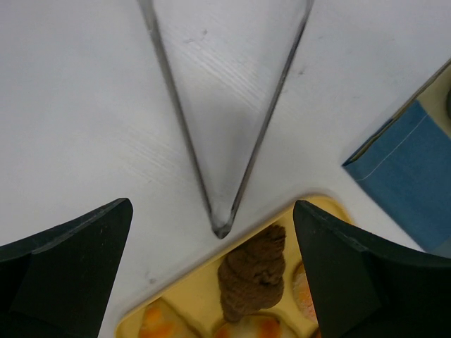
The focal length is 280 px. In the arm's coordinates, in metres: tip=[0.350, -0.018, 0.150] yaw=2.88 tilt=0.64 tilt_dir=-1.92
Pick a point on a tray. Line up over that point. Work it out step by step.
Tray: at (193, 295)
Spot straight below the gripper: (209, 158)
Gap right in the picture ≈ -0.019 m
Gap up in the picture ≈ -0.162 m
Picture right, in the arm's axes = (cos(yaw), sin(yaw)) = (cos(2.88), sin(2.88)) = (-0.966, 0.259)
Picture up, in the arm's axes = (-sin(yaw), cos(yaw)) = (-0.259, -0.966)
Move = gap right * picture right + gap up * picture up = -0.019 * (-0.966, 0.259) + (-0.162) * (-0.259, -0.966) = (0.060, 0.152) m
New position = tip + move = (0.350, -0.018) + (0.060, 0.152) = (0.410, 0.134) m
Length of the move = sqrt(0.060^2 + 0.152^2) = 0.163 m
Lined up before the move (within 0.02 m)? 0.163 >= 0.02, so no
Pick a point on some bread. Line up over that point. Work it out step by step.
Bread: at (162, 323)
Spot straight below the gripper: (209, 158)
Gap right in the picture ≈ -0.052 m
Gap up in the picture ≈ -0.180 m
Picture right, in the arm's axes = (cos(yaw), sin(yaw)) = (cos(2.88), sin(2.88)) = (-0.966, 0.259)
Picture up, in the arm's axes = (-sin(yaw), cos(yaw)) = (-0.259, -0.966)
Move = gap right * picture right + gap up * picture up = -0.052 * (-0.966, 0.259) + (-0.180) * (-0.259, -0.966) = (0.097, 0.160) m
New position = tip + move = (0.350, -0.018) + (0.097, 0.160) = (0.447, 0.142) m
Length of the move = sqrt(0.097^2 + 0.160^2) = 0.187 m
Lined up before the move (within 0.02 m)? 0.187 >= 0.02, so no
